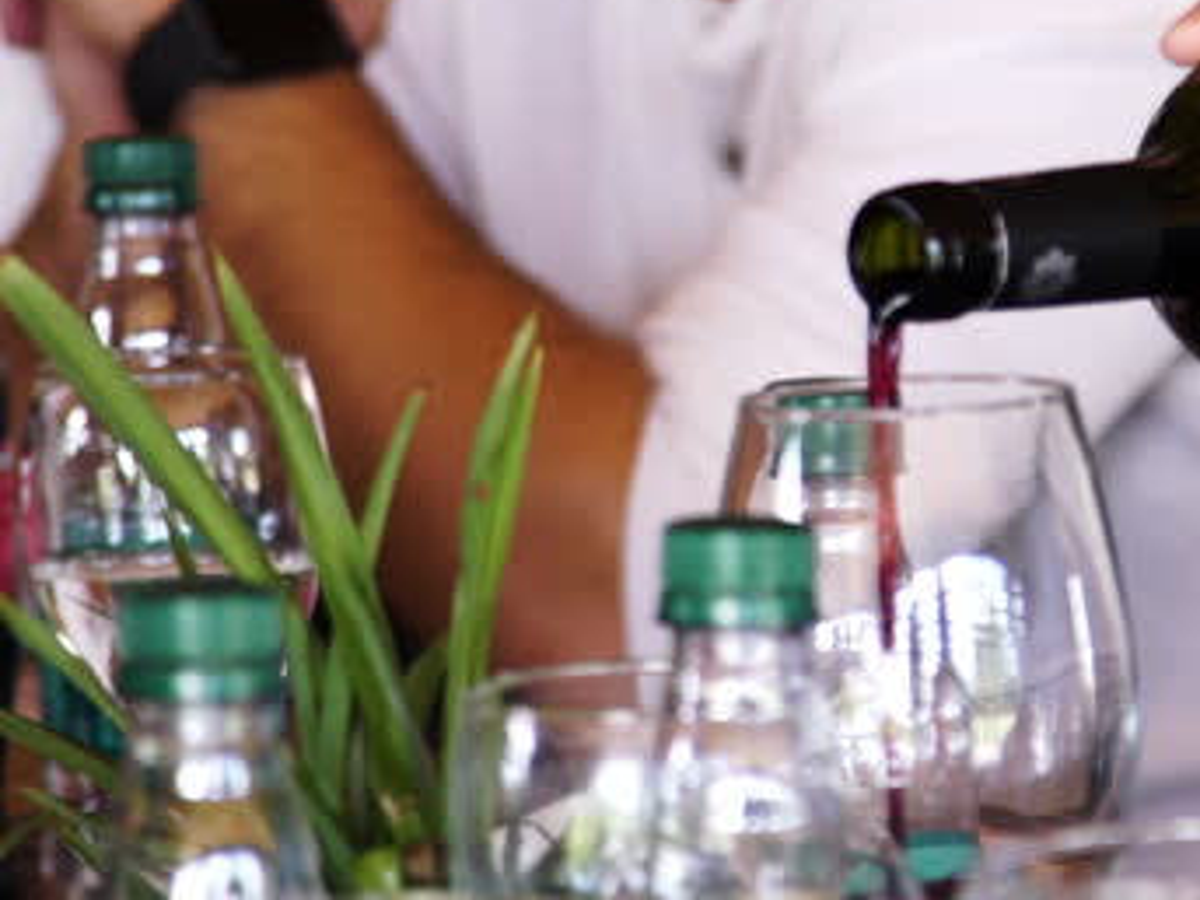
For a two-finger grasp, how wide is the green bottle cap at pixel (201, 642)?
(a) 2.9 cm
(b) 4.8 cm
a
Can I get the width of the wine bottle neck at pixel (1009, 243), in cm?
2.8 cm
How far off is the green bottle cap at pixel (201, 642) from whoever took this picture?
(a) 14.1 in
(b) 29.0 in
b
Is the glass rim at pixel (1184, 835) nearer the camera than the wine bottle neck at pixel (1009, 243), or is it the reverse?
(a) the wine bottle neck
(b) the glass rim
b
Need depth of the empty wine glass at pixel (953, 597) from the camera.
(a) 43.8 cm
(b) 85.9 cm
b
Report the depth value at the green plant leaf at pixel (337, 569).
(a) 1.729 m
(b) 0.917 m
b
